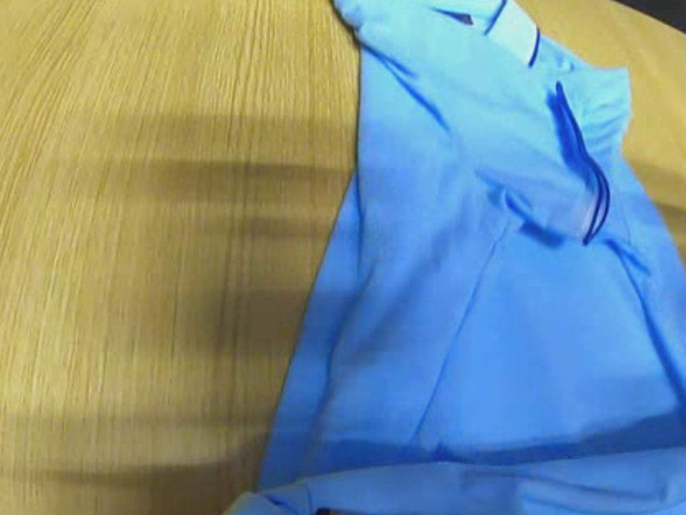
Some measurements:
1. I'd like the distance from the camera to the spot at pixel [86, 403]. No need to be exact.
about 20 cm
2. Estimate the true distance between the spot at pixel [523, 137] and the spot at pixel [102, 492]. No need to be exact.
about 34 cm
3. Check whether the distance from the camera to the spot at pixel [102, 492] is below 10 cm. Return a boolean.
false
